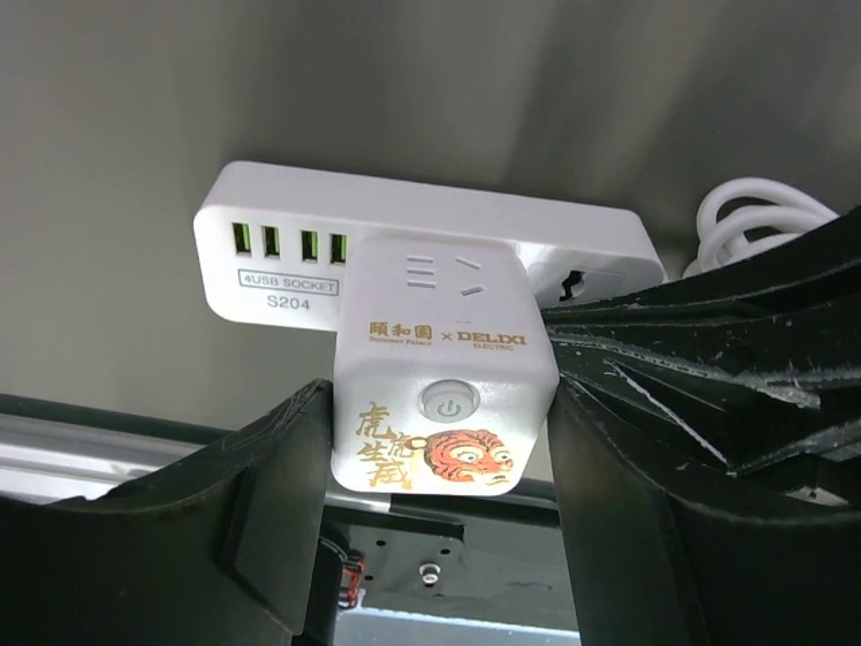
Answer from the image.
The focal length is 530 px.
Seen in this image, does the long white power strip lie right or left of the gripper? left
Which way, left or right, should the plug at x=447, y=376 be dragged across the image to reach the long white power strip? left
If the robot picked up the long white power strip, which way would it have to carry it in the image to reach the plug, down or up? down
